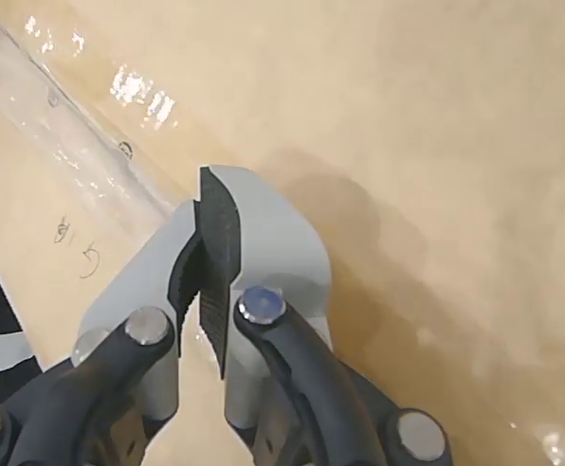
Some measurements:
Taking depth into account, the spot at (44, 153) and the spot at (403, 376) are 0.182 m apart.
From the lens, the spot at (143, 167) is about 0.168 m away.
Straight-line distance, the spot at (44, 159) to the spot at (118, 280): 0.143 m.
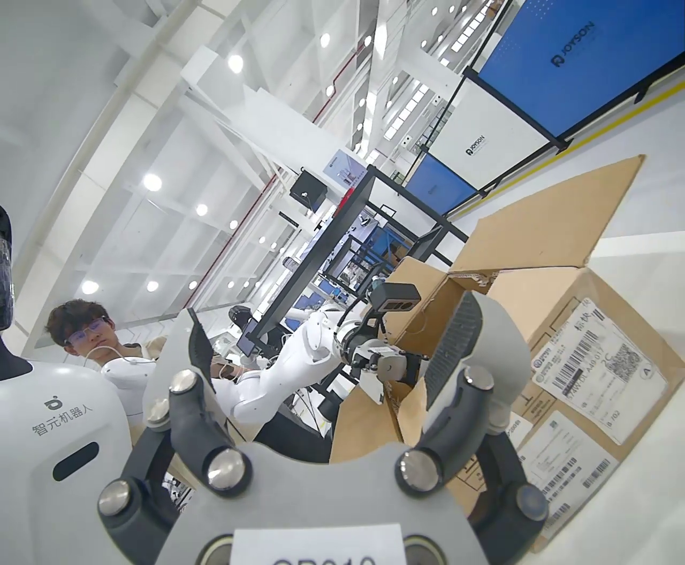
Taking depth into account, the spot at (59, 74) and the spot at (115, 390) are 4.044 m apart.
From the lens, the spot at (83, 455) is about 0.309 m away.
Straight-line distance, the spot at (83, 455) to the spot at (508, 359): 0.479 m.
